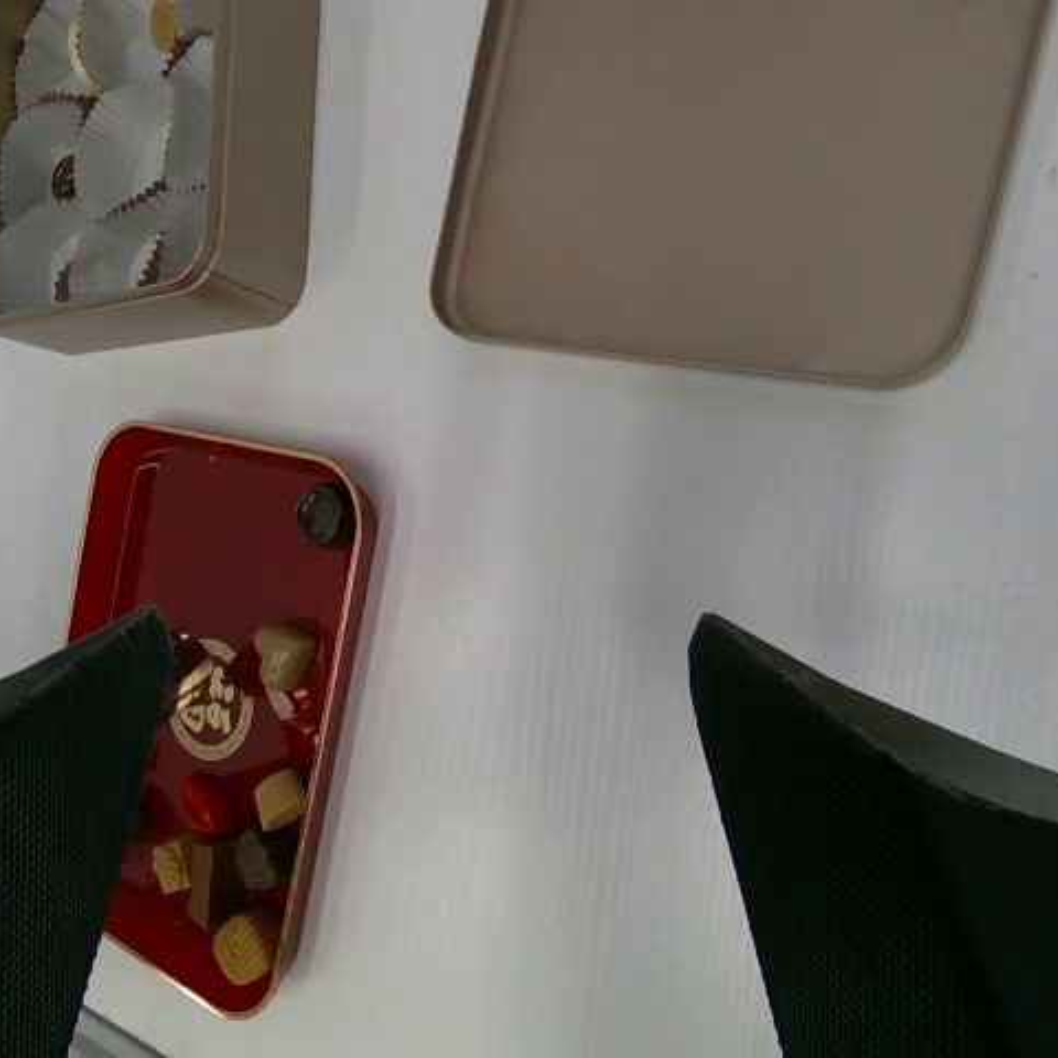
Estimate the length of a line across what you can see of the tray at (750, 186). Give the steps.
True span: about 19.1 cm
Edge pixels: (461, 144), (999, 195)
Span in the image = sqrt((999 - 461)^2 + (195 - 144)^2) = 540 px
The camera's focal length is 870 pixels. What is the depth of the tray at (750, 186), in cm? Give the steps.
Depth = focal length * true span / span in the image = 870 * 19.1 / 540 = 30.8 cm
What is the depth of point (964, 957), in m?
0.072
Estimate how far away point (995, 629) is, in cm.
24.5
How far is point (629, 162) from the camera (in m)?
0.312
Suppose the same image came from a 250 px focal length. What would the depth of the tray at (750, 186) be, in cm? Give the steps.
Depth = focal length * true span / span in the image = 250 * 19.1 / 540 = 8.8 cm
